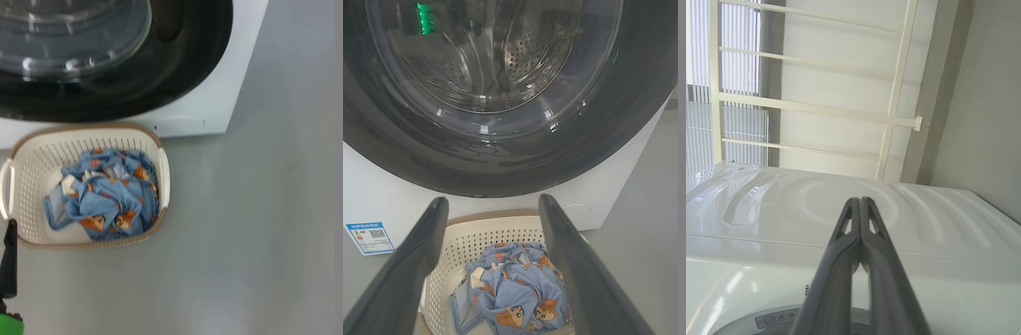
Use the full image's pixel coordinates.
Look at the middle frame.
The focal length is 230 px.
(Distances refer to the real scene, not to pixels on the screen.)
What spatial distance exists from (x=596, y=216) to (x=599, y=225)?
0.137 feet

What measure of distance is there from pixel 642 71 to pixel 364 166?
411mm

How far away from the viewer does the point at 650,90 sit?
30.9 centimetres

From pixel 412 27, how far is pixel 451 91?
0.098m

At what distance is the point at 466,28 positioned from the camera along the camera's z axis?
0.304 meters

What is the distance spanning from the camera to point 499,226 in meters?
0.479

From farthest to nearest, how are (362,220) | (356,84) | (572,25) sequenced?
(362,220) → (572,25) → (356,84)

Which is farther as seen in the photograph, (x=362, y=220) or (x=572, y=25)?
(x=362, y=220)

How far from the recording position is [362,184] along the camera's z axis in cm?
36.2

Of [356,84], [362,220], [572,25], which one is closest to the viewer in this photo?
[356,84]

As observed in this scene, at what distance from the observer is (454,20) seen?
293mm

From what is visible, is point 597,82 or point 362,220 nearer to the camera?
point 597,82

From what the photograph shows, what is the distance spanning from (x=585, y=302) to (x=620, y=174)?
457 mm

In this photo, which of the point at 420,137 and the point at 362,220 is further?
the point at 362,220

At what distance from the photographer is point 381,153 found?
0.999 feet

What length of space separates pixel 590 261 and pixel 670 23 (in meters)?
0.311

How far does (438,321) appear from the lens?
36.6 centimetres

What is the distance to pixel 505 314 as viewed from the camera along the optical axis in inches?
14.85

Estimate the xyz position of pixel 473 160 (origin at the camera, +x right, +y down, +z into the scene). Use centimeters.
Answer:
(-5.7, -1.1, 34.6)

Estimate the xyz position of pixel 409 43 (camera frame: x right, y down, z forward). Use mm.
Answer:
(-128, -157, 282)

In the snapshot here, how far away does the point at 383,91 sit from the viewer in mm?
277

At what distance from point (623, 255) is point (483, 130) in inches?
17.96

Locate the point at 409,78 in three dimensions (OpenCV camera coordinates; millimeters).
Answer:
(-135, -119, 300)
